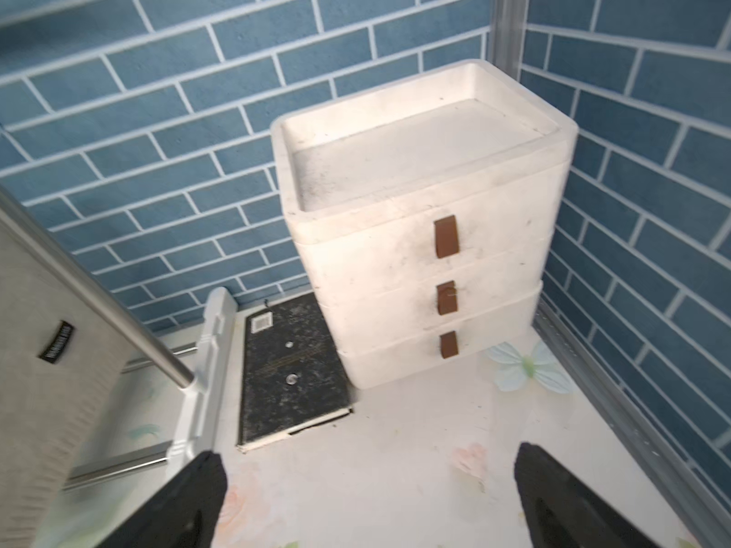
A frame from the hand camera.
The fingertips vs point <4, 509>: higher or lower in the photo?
Higher

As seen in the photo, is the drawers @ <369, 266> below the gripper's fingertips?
No

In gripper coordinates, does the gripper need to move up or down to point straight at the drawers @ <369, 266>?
Down

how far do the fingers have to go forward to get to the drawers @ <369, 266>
Approximately 20.7 cm

